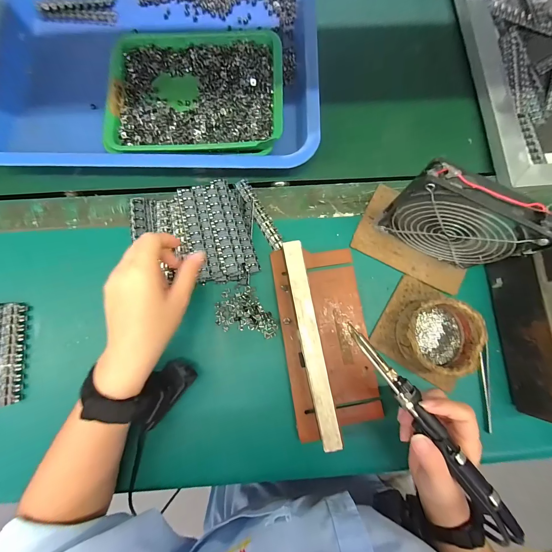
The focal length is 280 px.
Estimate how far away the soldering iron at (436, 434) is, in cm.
24.7
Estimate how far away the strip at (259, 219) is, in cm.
35.9
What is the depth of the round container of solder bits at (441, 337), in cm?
31.5
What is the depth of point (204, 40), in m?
0.344
